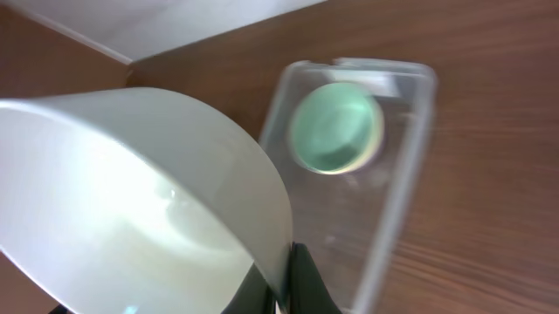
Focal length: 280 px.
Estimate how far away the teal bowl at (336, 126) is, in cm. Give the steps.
Physical size ≈ 12.4 cm
Edge pixels: (289, 128), (383, 128)
Size in the image = 383 − 289 = 94 px
Depth = focal length × physical size / size in the image = 280 × 12.4 / 94 = 36.9 cm
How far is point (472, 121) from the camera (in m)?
0.333
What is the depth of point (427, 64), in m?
0.380
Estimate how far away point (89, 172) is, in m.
0.127
